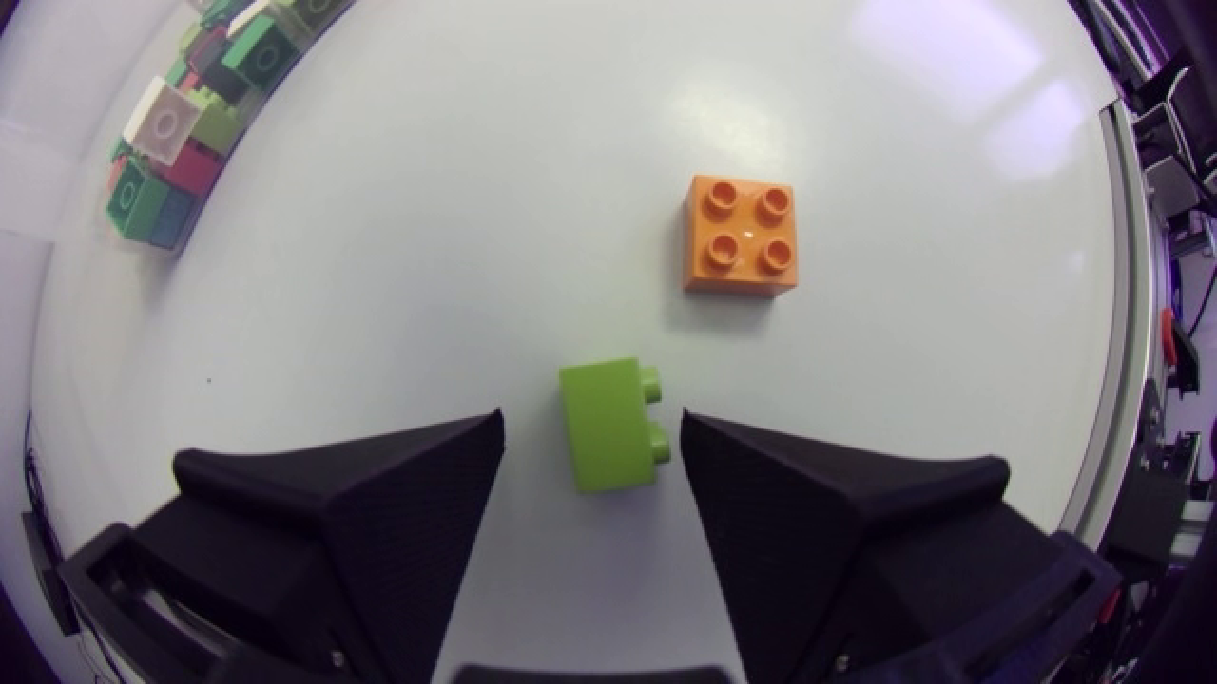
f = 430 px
1. What's the distance between the orange brick located at (x=742, y=240) and the green brick located at (x=618, y=443), in centimeters? Use a full sentence.
The estimated distance from the green brick located at (x=618, y=443) to the orange brick located at (x=742, y=240) is 6.6 centimeters.
2. How far should the jaws open to grab the green brick located at (x=618, y=443), in centimeters? Use a full sentence.
The green brick located at (x=618, y=443) is roughly 1.9 centimeters across.
3. Give the depth of the green brick located at (x=618, y=443) relative to the camera. I need it in centimeters. Use a full sentence.
Along the camera's viewing axis, the green brick located at (x=618, y=443) is 10.0 centimeters out.
